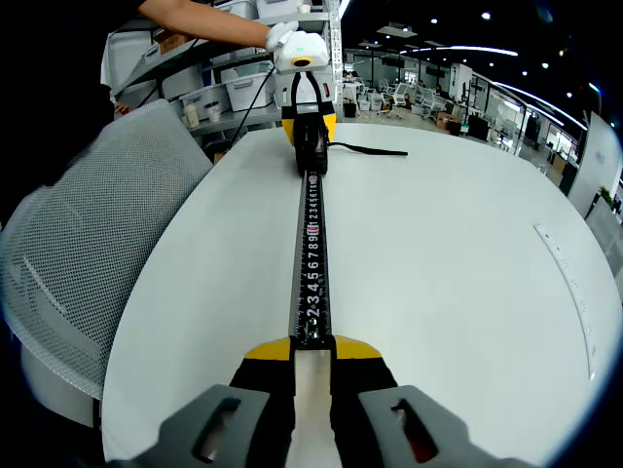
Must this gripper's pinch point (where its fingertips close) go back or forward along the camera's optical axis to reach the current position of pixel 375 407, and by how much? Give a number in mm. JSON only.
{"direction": "back", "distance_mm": 79}

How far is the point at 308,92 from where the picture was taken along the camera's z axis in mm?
947

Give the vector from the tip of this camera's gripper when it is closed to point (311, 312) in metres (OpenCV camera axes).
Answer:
(-0.007, -0.014, 0.008)

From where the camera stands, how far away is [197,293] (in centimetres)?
15.9

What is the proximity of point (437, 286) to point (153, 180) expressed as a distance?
0.399m

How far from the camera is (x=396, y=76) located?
387.1 cm

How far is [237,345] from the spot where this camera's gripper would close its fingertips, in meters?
0.062

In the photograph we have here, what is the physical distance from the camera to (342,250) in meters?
0.187

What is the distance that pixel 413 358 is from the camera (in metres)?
0.114

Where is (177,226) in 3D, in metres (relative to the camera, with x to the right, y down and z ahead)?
(-0.183, -0.020, 0.231)

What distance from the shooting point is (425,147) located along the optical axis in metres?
0.383

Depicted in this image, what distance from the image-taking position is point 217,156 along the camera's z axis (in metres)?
0.920

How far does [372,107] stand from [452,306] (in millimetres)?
4557

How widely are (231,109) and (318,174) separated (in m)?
1.392

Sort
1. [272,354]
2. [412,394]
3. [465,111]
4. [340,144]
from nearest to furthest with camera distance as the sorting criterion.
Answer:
[412,394] < [272,354] < [340,144] < [465,111]

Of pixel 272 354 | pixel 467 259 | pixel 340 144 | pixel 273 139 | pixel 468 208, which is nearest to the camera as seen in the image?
pixel 272 354

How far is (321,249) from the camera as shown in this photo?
0.174 m

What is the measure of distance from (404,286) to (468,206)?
0.183 m

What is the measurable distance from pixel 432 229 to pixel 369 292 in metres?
0.111

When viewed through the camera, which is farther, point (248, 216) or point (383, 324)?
point (248, 216)

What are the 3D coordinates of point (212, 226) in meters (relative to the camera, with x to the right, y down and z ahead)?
(-0.121, -0.018, 0.223)

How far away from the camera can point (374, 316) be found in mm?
140

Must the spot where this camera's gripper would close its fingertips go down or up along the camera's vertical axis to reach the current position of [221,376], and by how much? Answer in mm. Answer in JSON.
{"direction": "down", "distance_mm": 32}

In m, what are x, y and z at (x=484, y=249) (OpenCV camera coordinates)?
(0.190, 0.009, 0.174)

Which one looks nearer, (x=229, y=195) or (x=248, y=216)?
(x=248, y=216)

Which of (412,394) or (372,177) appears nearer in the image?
(412,394)

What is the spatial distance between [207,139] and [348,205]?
79.04 inches
